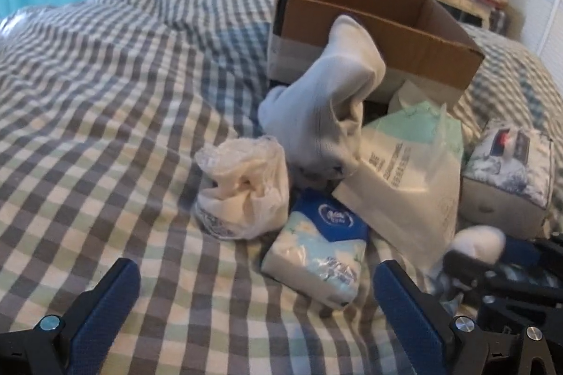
Question: Check this for me: is the white bag @ 248,201 narrower than 0.03 m? Reply YES or NO.
Answer: NO.

Question: I need the cardboard box @ 426,48 at the white bag @ 248,201. Do I move it left or right in the picture?
Answer: left

Question: The white bag @ 248,201 stays where it is. Does the cardboard box @ 426,48 need to move up or down in the image to get there?
Answer: down

Question: Someone wants to drag the white sock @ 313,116 to the cardboard box @ 426,48. Do they drag it right or left in the picture?
Answer: right

Question: For reaching the white bag @ 248,201, does the white sock go up or down in the picture?
Answer: down

